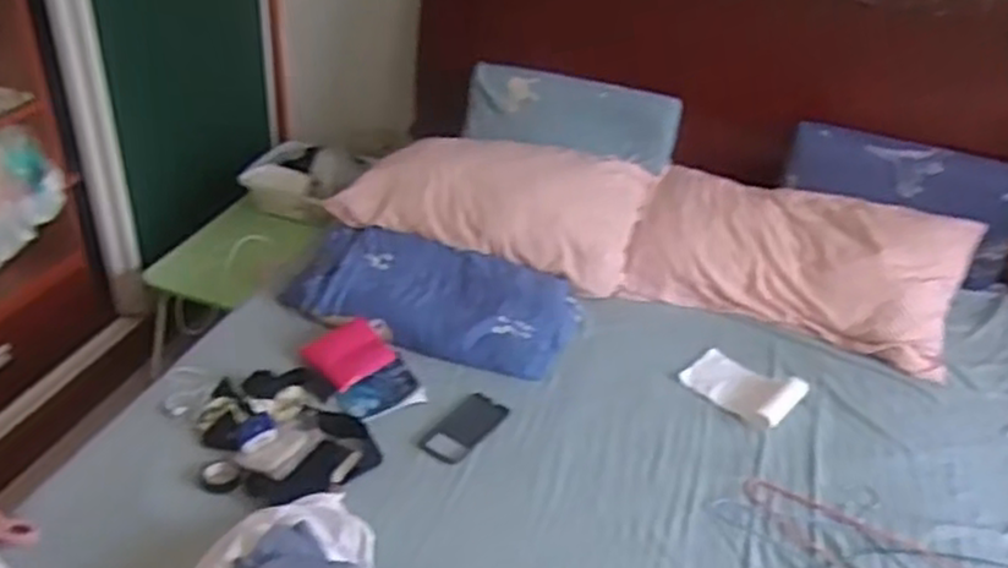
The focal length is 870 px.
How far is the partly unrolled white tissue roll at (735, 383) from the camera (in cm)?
160.8
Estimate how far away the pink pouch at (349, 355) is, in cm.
157.8
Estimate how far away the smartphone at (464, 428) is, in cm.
147.9
